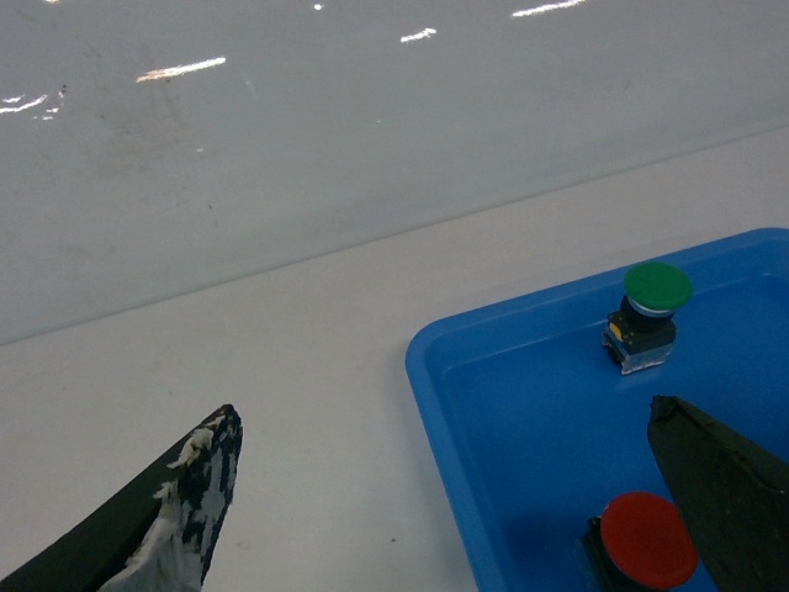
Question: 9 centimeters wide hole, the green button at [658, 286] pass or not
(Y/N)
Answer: Y

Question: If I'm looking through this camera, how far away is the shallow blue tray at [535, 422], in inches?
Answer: 13.1 inches

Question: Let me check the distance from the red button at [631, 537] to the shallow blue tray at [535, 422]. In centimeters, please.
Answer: 12.6 centimeters

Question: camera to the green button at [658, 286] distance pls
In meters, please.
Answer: 0.302 meters

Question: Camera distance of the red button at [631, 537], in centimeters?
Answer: 20.9 centimeters

